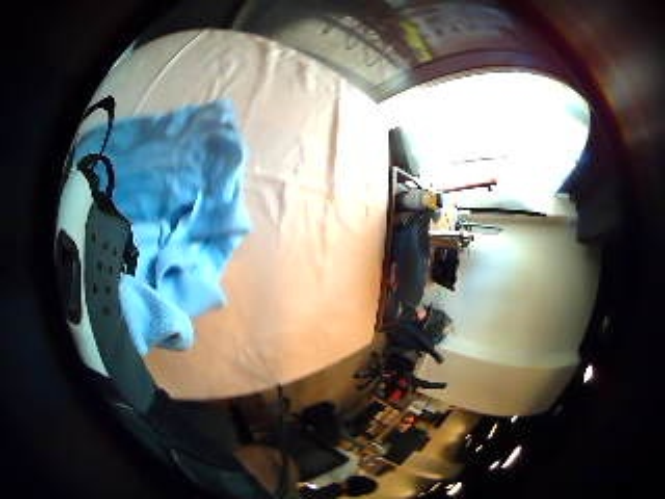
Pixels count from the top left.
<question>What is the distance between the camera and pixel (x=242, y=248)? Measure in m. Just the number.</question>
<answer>0.219</answer>
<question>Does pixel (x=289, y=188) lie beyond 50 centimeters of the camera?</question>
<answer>Nope.</answer>
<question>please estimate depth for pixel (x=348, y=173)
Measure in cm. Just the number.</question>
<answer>37.5</answer>
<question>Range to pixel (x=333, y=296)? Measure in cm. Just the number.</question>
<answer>32.6</answer>
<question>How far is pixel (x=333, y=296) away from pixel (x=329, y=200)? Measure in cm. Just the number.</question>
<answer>20.4</answer>
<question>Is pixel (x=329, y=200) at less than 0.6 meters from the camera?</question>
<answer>Yep.</answer>
